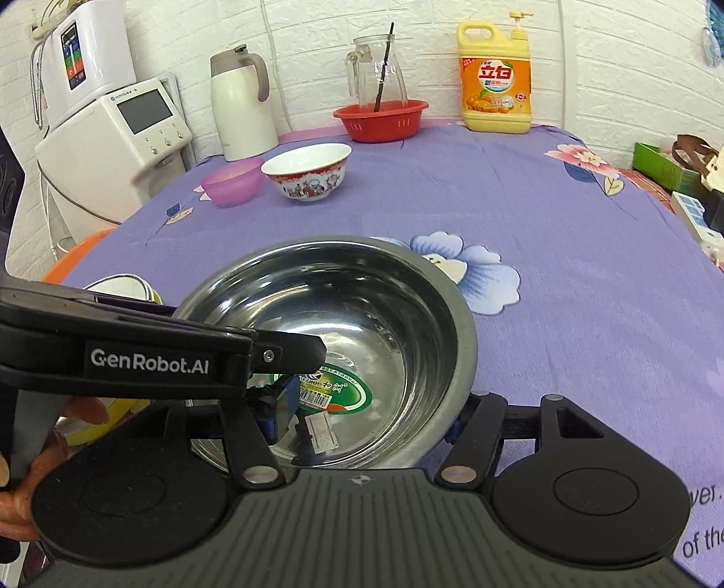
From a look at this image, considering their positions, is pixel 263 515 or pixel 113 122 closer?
pixel 263 515

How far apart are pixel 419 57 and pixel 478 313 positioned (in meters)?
0.652

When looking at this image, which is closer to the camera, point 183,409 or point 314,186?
point 183,409

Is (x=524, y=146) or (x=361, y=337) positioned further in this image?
(x=524, y=146)

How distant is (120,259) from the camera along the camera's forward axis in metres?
0.380

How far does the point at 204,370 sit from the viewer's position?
7.7cm

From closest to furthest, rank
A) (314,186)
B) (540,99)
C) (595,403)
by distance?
(595,403)
(314,186)
(540,99)

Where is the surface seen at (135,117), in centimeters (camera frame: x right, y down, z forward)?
(-52.8, -40.9, 56.8)

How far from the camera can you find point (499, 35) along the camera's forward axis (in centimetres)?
46.0

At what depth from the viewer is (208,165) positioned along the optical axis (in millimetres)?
682

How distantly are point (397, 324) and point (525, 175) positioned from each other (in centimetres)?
34.7

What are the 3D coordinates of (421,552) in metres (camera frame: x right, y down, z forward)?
(0.008, 0.037, 0.037)

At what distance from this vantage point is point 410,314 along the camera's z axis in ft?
0.487

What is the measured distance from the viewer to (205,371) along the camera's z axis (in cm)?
7.7

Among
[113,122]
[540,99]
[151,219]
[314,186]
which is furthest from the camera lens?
[540,99]

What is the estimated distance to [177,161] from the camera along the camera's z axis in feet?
2.521

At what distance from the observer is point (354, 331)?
166 millimetres

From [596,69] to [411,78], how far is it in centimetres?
45.3

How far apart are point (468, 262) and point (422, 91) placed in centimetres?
57.7

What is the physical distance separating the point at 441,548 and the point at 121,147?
841 mm

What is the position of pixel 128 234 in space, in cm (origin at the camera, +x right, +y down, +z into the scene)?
(-38.3, -9.8, 44.8)

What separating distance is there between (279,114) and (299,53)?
163 mm

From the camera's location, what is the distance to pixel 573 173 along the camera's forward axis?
37.1 centimetres
